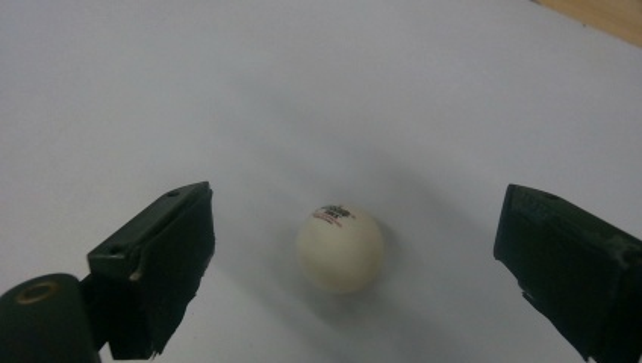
Prompt: Could you tell me the width of the ball?
Response: 3.8 centimetres

